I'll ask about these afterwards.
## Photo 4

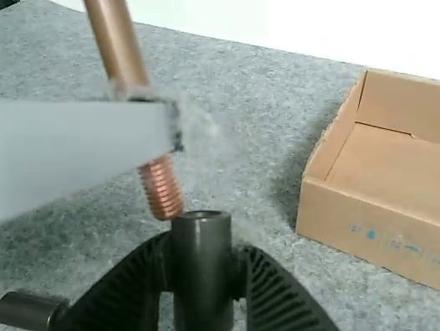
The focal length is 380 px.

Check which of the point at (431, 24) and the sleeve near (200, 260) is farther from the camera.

The point at (431, 24).

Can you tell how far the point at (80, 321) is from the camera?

About 8.1 cm.

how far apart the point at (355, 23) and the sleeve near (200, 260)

About 39.6 cm.

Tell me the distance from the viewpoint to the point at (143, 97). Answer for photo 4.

About 9.6 cm.

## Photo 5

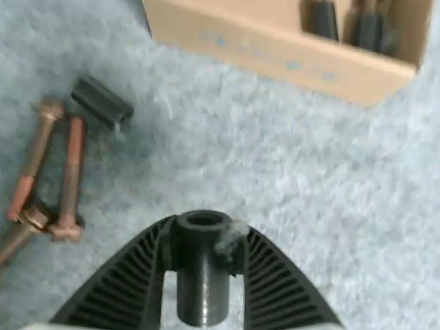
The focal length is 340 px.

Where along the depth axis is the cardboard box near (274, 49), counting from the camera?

About 19.6 cm.

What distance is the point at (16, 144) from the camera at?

About 21.3 cm.

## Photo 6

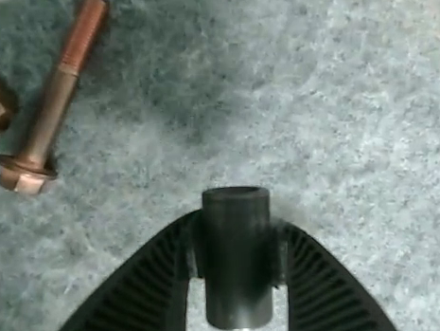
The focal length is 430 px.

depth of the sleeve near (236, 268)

About 10.9 cm.

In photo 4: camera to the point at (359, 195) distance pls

About 21.1 cm.

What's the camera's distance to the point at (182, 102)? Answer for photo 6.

About 16.7 cm.

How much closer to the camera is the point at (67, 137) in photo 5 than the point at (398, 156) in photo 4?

9.7 cm.

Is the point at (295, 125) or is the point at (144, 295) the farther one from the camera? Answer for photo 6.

The point at (295, 125).

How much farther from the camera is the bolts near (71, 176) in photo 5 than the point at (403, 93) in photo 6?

3.4 cm.

